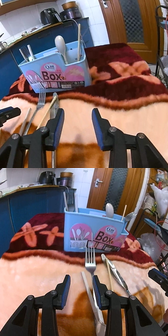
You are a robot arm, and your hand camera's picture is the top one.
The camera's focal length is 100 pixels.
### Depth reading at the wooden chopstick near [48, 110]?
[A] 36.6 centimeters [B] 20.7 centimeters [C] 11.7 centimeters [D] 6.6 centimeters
[B]

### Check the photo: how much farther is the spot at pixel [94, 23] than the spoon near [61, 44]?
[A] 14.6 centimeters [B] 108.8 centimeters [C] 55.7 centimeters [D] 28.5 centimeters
[B]

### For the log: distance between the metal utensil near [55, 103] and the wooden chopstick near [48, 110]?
2.5 centimeters

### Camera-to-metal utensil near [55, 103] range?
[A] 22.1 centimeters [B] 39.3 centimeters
[A]

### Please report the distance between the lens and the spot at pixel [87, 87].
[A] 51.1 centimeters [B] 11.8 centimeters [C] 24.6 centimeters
[C]

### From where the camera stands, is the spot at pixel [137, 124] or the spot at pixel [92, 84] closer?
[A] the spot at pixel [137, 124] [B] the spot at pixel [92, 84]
[A]

